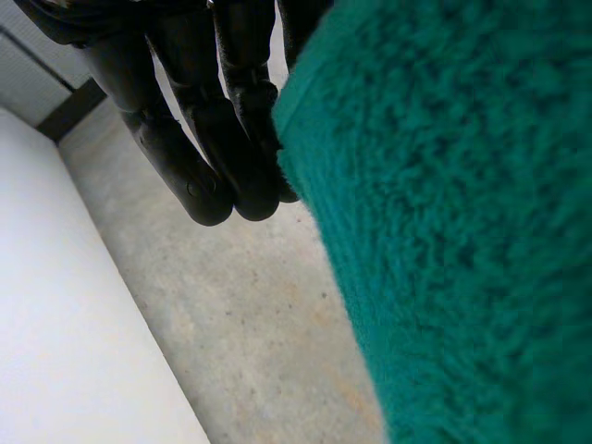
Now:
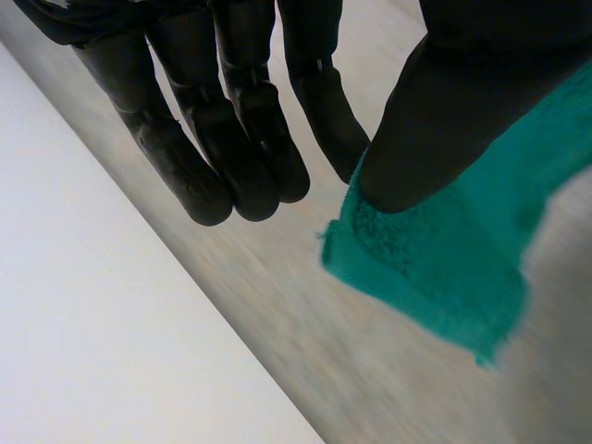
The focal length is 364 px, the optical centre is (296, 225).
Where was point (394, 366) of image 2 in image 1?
out of view
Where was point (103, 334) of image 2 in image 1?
out of view
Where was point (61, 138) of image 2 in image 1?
[125, 315]
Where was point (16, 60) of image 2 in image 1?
[102, 239]
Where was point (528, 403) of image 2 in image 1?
out of view
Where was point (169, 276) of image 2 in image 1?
out of view
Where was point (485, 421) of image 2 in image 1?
out of view
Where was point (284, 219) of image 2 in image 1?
[344, 425]
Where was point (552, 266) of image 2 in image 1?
out of view
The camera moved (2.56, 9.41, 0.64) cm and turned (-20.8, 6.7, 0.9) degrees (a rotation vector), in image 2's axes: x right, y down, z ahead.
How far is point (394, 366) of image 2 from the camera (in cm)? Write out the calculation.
Same point in image 1: out of view, so can't triangulate
Estimated depth ≈ 52.3 cm
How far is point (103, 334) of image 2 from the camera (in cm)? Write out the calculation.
Same point in image 1: out of view, so can't triangulate
Estimated depth ≈ 58.5 cm
